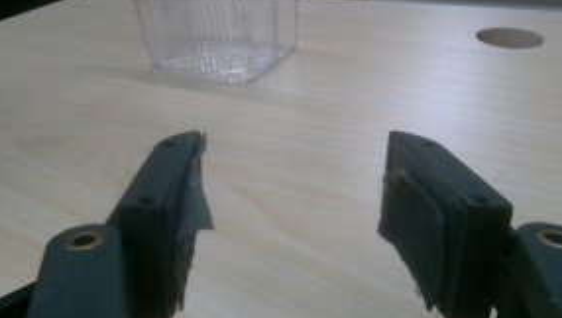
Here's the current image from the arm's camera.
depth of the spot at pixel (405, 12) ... 414 millimeters.
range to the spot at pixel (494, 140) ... 232 millimeters.
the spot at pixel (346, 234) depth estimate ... 185 millimeters.
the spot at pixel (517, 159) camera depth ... 218 millimeters.
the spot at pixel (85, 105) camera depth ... 294 millimeters.
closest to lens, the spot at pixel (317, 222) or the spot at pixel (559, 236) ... The spot at pixel (559, 236).
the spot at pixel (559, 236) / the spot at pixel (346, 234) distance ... 118 millimeters.
